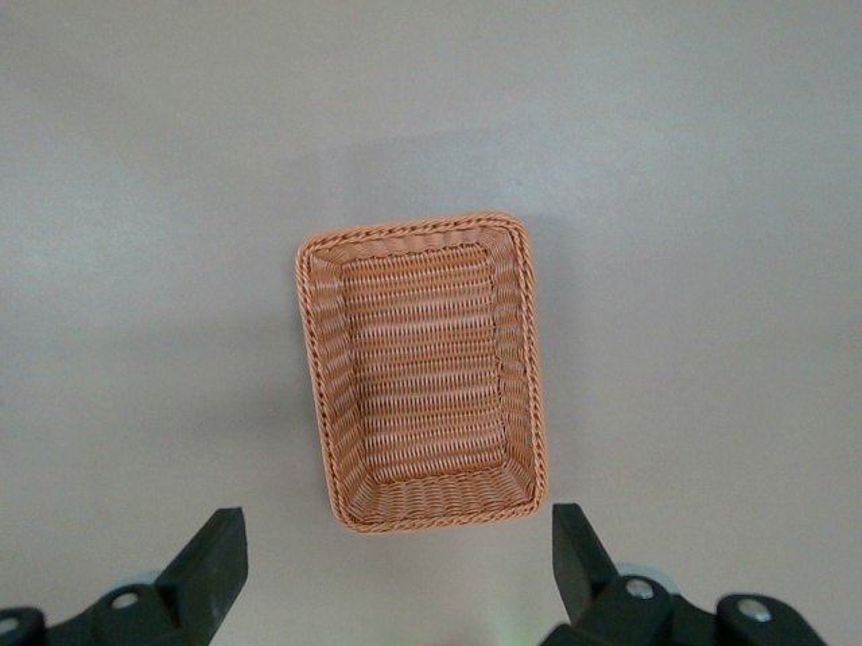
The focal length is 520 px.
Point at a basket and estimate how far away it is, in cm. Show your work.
Location: (420, 308)
Endpoints: (408, 222), (445, 526)
Apparent span = sqrt((445 - 408)**2 + (526 - 222)**2) = 306 px
Physical span ~ 33.4 cm
Distance from the camera = focal length * physical span / apparent span = 520 * 33.4 / 306 = 56.8 cm
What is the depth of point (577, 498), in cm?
63.7
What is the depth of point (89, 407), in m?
0.621
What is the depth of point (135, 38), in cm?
55.5
